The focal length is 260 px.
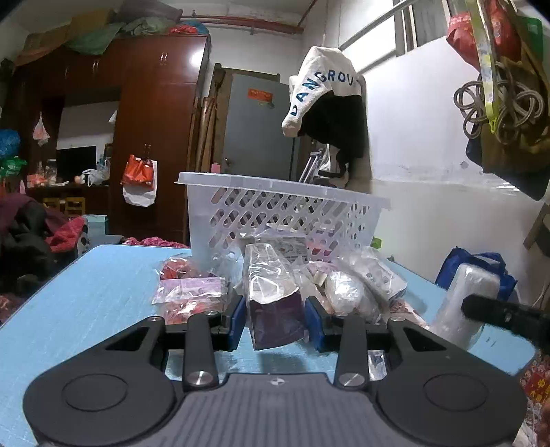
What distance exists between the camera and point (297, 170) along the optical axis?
275.4 centimetres

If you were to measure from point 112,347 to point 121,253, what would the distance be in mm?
341

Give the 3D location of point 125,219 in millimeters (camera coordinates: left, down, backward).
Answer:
(1426, -233, -2145)

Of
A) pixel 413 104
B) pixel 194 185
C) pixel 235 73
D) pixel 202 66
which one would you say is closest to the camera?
pixel 194 185

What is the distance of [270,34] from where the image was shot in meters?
2.433

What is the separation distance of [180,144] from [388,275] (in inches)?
91.95

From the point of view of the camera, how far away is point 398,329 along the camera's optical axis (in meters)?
0.087

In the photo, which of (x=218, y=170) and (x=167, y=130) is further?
(x=218, y=170)

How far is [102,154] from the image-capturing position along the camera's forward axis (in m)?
2.355

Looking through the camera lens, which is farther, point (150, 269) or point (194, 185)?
point (150, 269)

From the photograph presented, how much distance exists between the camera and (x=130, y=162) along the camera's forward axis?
2000 mm

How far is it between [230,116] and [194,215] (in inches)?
99.03

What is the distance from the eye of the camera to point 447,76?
673 mm

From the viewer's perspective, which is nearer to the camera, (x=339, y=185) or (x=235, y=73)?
(x=339, y=185)

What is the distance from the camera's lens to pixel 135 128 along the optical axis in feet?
6.470

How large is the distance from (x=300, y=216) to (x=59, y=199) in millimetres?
2786

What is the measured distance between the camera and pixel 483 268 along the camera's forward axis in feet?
1.942

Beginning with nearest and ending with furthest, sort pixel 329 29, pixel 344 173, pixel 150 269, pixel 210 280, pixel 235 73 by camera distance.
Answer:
1. pixel 210 280
2. pixel 150 269
3. pixel 344 173
4. pixel 329 29
5. pixel 235 73

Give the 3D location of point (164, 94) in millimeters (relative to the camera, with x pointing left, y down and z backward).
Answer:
(1035, -1402, -1950)

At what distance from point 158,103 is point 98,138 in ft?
3.381

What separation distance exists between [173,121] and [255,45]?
153.9cm

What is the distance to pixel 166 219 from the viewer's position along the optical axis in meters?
2.248

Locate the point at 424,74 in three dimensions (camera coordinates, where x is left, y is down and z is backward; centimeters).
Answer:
(-65.3, -73.9, -79.0)
